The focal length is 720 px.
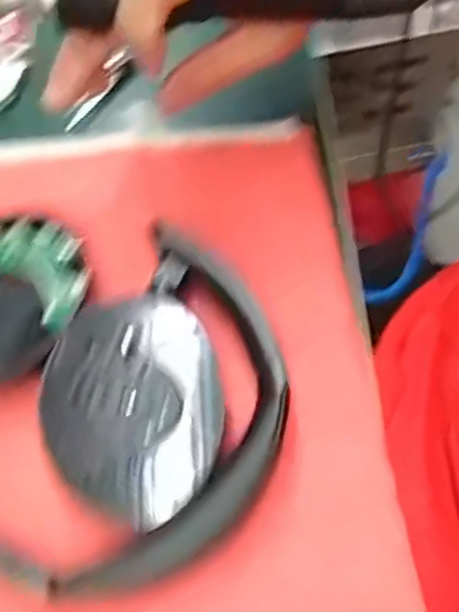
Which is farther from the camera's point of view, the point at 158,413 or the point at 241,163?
the point at 241,163

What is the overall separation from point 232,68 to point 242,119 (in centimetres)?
8.5

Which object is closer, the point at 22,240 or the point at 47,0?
the point at 47,0

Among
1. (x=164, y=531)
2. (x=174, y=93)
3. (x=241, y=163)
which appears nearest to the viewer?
(x=164, y=531)

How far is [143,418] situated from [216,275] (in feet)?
0.248

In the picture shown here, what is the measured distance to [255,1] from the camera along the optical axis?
292mm

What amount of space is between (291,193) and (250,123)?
0.052 m

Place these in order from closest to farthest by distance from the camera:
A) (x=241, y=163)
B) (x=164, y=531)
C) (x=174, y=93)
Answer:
(x=164, y=531) → (x=174, y=93) → (x=241, y=163)

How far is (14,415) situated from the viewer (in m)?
0.296

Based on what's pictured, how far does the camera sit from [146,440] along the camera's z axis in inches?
10.97

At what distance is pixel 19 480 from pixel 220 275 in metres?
0.120

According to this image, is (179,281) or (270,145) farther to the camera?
(270,145)

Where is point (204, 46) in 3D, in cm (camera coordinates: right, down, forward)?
(-1.0, -10.6, 30.2)

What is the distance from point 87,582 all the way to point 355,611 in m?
0.101

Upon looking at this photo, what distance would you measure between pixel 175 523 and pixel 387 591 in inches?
3.34

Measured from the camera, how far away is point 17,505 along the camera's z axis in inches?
11.08

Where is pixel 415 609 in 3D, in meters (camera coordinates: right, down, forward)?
(0.070, 0.114, 0.267)

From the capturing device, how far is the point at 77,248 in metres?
0.325

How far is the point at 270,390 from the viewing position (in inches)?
11.45

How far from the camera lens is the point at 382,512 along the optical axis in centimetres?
28.5

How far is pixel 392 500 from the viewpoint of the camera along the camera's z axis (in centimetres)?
28.7

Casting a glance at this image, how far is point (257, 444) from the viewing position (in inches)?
11.00

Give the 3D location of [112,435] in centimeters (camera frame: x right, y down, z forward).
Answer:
(-4.5, 5.0, 27.8)
